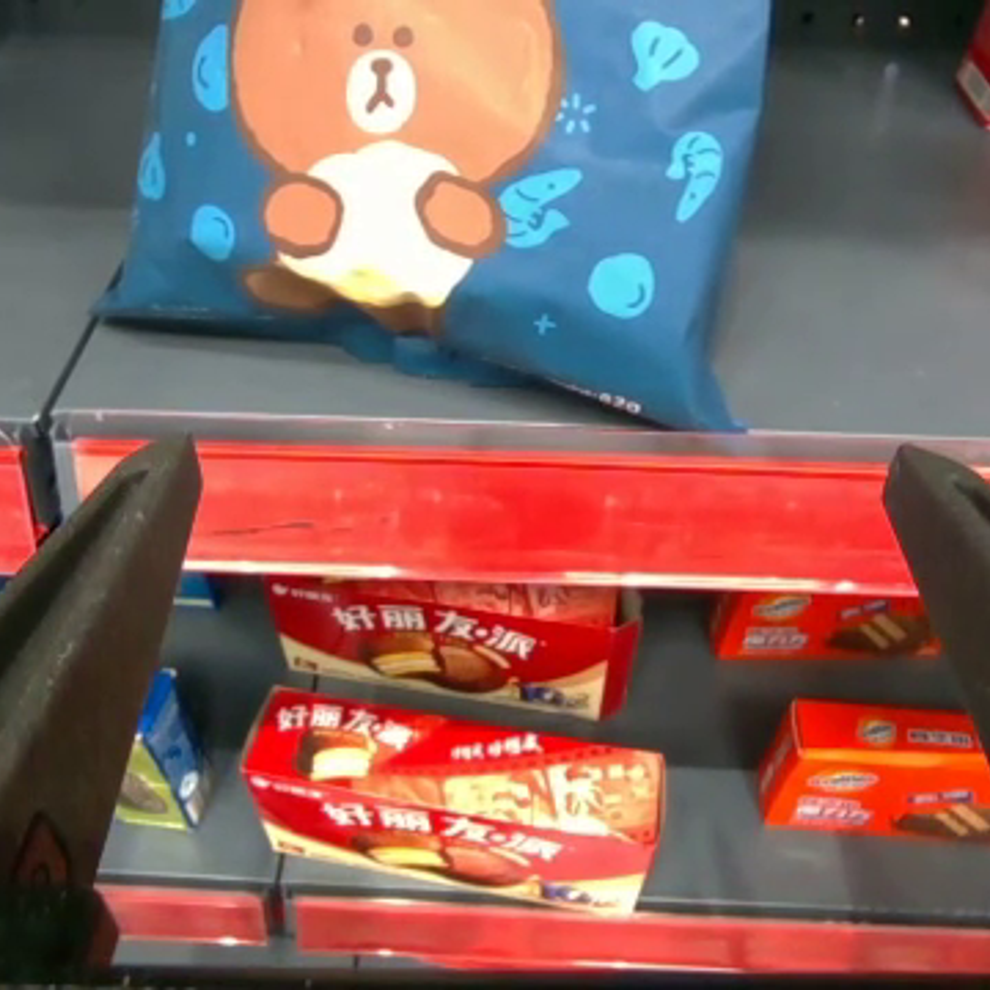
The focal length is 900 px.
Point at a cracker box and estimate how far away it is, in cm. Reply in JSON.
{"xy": [493, 809], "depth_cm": 47.7}
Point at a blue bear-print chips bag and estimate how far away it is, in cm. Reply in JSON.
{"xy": [444, 169], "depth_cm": 20.9}
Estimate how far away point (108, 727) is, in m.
0.09
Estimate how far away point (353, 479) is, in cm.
24.9
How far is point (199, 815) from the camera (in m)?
0.58
